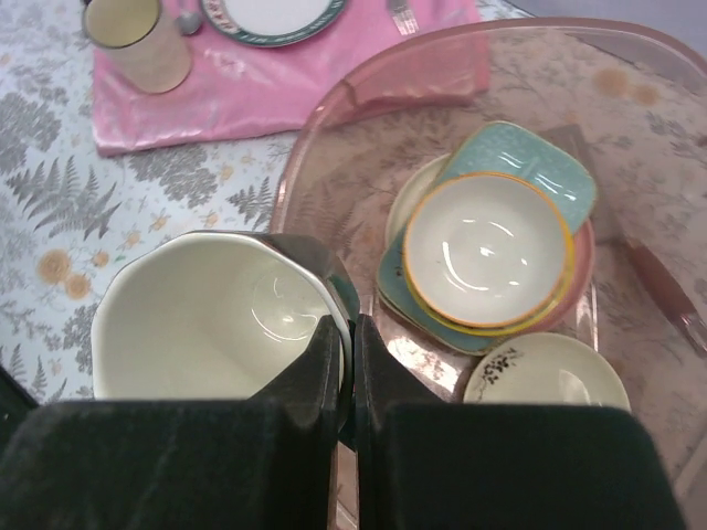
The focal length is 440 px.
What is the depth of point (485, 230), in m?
0.319
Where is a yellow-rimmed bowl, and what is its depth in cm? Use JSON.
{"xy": [486, 248], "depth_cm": 32.0}
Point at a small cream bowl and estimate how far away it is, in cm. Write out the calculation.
Position in the image: (547, 384)
Edge pixels: (478, 366), (616, 373)
Size in the image = sqrt((616 - 478)^2 + (373 - 366)^2) = 138 px
True size ≈ 12.6 cm
Distance from the camera = focal length * true size / size in the image = 440 * 12.6 / 138 = 40.2 cm
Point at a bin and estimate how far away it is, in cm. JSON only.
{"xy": [365, 88], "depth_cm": 34.7}
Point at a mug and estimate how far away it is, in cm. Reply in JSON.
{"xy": [199, 320], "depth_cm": 16.5}
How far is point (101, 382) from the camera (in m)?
0.135
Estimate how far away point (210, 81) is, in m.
0.529
